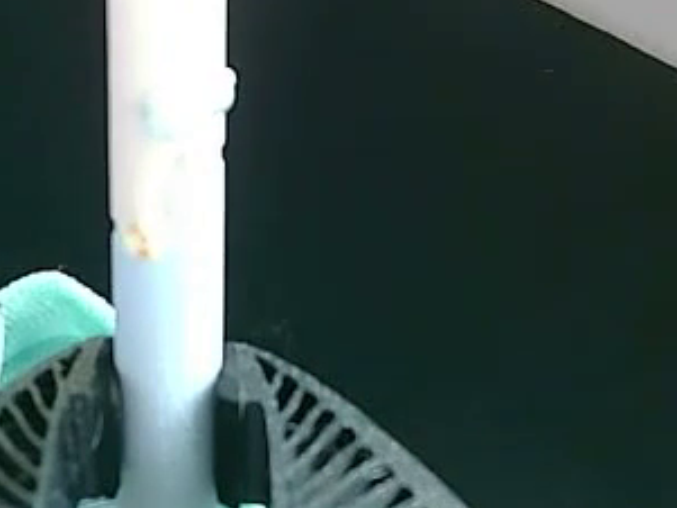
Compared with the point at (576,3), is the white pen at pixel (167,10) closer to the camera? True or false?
True
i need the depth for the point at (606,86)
0.526 m
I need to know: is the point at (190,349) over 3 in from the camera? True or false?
True
